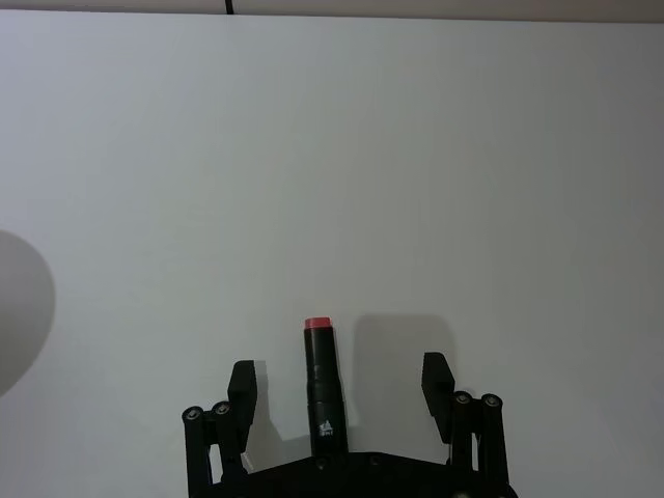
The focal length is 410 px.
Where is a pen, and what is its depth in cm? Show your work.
Location: (320, 388)
Endpoints: (307, 388), (340, 385)
Apparent size = sqrt((340 - 307)**2 + (388 - 385)**2) = 33 px
Physical size ~ 1.5 cm
Depth = focal length * physical size / apparent size = 410 * 1.5 / 33 = 18.6 cm
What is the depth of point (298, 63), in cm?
27.5
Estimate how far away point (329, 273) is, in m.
0.22
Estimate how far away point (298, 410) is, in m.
0.20
